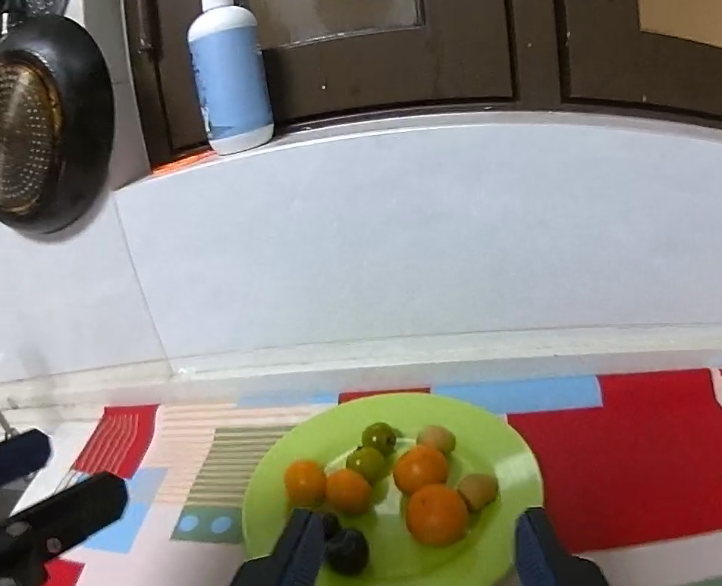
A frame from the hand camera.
What depth would a depth sensor at the camera report for the surface at (240, 408) in centimeters? Leave out the unit. Answer: 44.0
Under 19 centimeters from the camera, the pump bottle at (230, 75)? Answer: No
As seen in the photo, which lies farther from the camera: the surface at (374, 36) or the surface at (635, 487)? Answer: surface at (374, 36)
Which is further into the scene, the surface at (627, 522) or the surface at (598, 285)? Answer: surface at (598, 285)
Tell me the distance from the camera to the surface at (417, 428). (Unit: centimeters) Leave out the unit. Answer: 37.3
Find the depth of the surface at (623, 266). (Unit: centimeters) Leave out the unit. Answer: 36.3
Could you tell me how far apart the surface at (598, 285) and the pump bottle at (230, 75) really are in centimeters? Leave out the unit. Answer: 36.1
